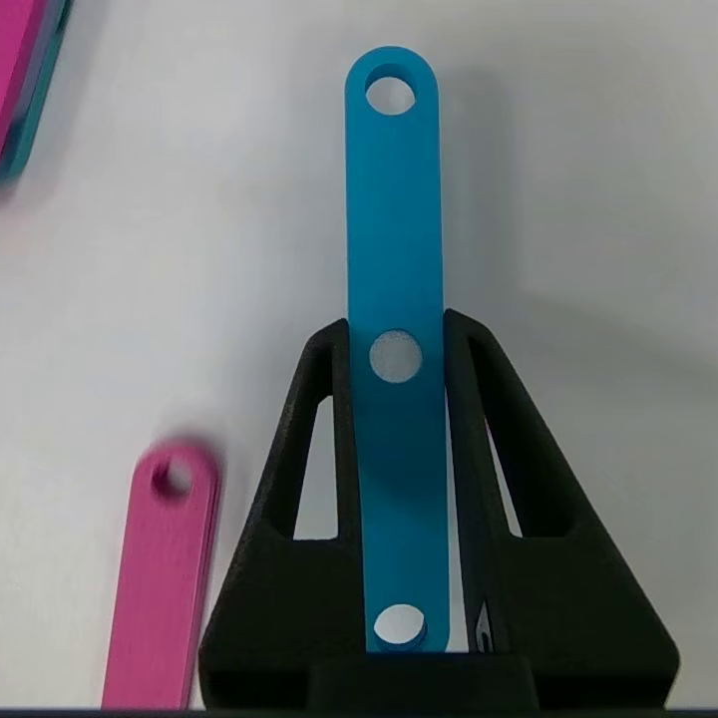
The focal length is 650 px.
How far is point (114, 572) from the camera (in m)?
0.146
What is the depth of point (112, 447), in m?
0.146
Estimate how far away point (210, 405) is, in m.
0.144
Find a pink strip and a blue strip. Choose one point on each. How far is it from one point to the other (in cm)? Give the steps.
Pink strip: at (157, 619), depth ≈ 13.9 cm
Blue strip: at (392, 141), depth ≈ 12.6 cm
Gap across the image ≈ 11.0 cm
Depth gap = 13.9 − 12.6 = 1.3 cm
Distance = √(gap across the image² + depth gap²) = √(11.0² + 1.3²) = 11.1 cm
